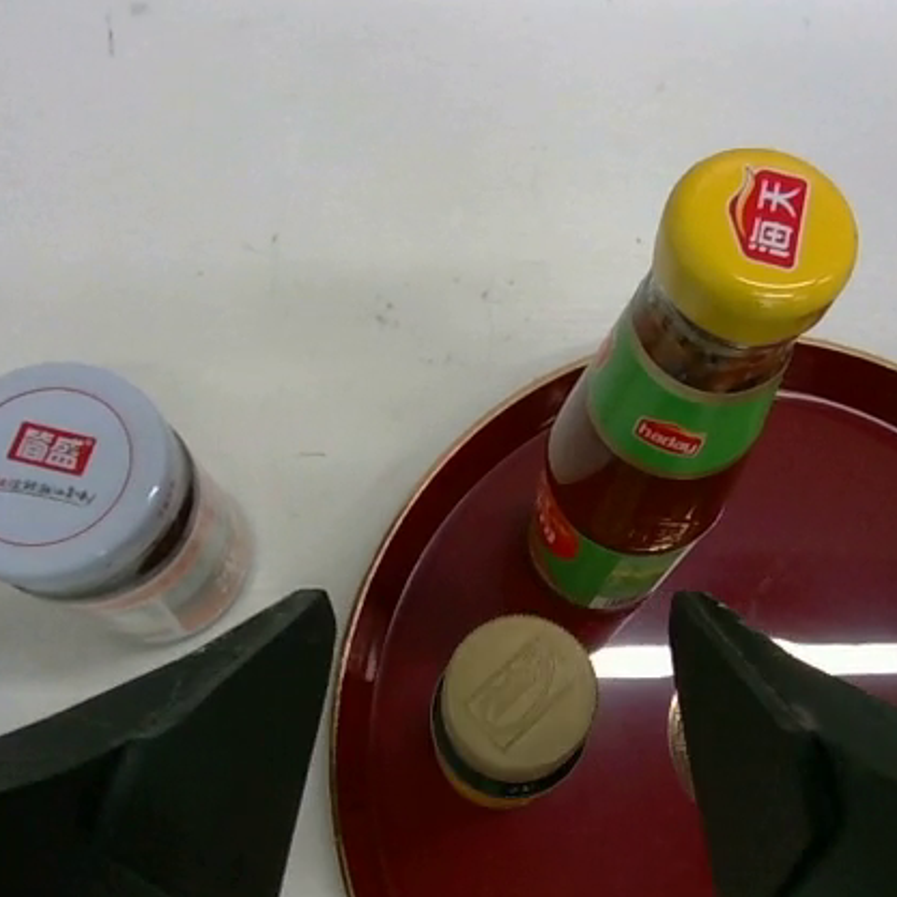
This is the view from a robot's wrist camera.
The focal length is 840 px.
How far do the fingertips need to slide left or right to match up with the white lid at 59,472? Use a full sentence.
With respect to the gripper tips, the lateral displacement of the white lid at 59,472 is 11.6 cm left.
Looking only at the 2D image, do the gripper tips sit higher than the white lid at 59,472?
No.
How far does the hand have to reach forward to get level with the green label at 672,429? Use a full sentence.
Counting only the direction the gripper points, the green label at 672,429 is ahead of the jaw tips by 4.3 cm.
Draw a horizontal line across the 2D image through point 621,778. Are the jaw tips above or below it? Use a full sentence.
In the 2D image, the jaw tips are above point 621,778.
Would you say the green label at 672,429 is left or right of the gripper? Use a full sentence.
In the photo, the green label at 672,429 is found to the right of the gripper.
